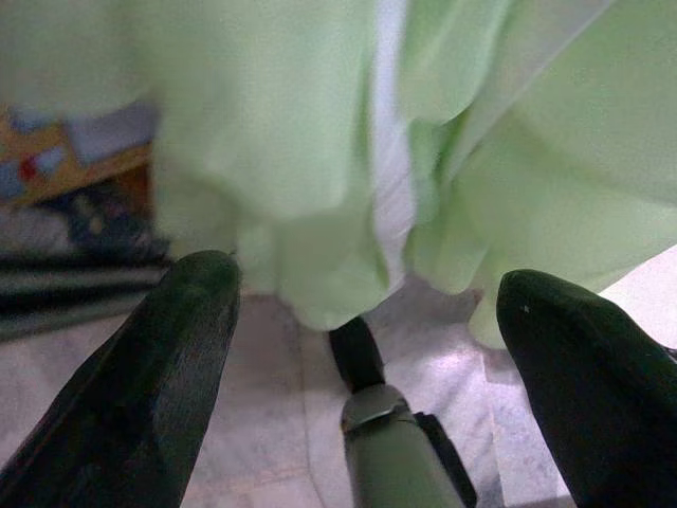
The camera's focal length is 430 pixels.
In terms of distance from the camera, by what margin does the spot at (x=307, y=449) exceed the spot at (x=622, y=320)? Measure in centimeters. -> Depth-wise, the spot at (x=307, y=449) exceeds the spot at (x=622, y=320) by 58.8 cm.
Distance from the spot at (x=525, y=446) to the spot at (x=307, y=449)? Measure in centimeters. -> The distance from the spot at (x=307, y=449) to the spot at (x=525, y=446) is 33.7 cm.
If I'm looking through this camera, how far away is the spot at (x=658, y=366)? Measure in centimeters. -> The spot at (x=658, y=366) has a depth from the camera of 6.4 cm.
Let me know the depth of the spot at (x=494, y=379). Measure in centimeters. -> From where the picture was taken, the spot at (x=494, y=379) is about 66.0 cm away.
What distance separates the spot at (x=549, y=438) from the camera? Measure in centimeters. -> The range from the camera to the spot at (x=549, y=438) is 8.2 cm.
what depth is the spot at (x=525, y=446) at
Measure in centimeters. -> From the viewpoint of this photo, the spot at (x=525, y=446) is 66.4 cm away.
